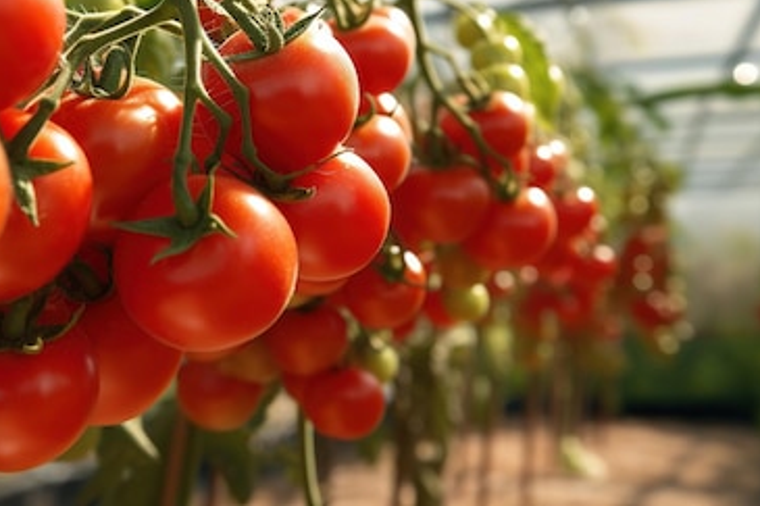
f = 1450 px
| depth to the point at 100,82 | 0.50 metres |
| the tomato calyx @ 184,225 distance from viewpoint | 0.45 metres |
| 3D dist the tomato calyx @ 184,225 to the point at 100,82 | 0.08 metres |
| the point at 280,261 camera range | 0.46 metres |
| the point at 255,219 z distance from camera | 0.46 metres |
